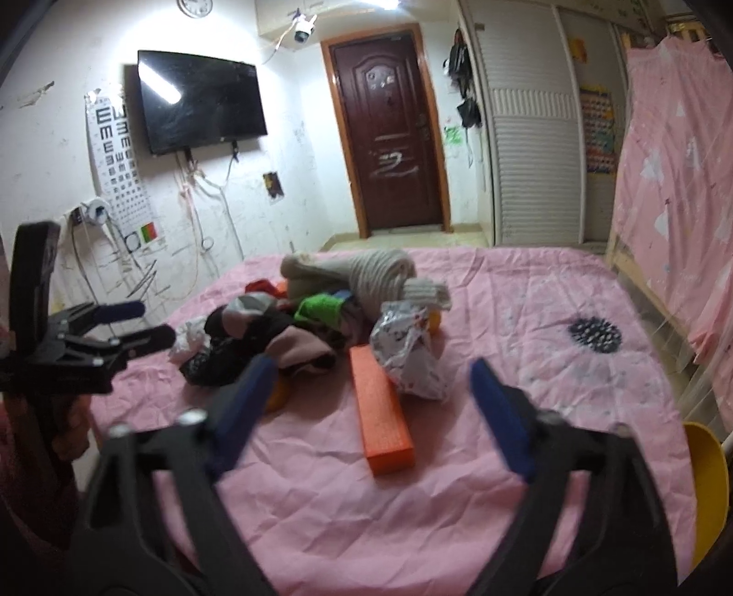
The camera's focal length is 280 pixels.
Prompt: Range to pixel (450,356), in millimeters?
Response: Looks like 205 mm.

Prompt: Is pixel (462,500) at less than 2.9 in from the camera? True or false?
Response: false

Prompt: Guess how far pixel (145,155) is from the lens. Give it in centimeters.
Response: It's 80.8 cm away.

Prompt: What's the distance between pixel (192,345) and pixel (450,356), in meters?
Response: Straight line: 0.256 m.

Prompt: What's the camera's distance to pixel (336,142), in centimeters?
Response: It's roughly 237.4 cm from the lens.

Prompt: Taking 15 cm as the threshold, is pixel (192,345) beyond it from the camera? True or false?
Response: true

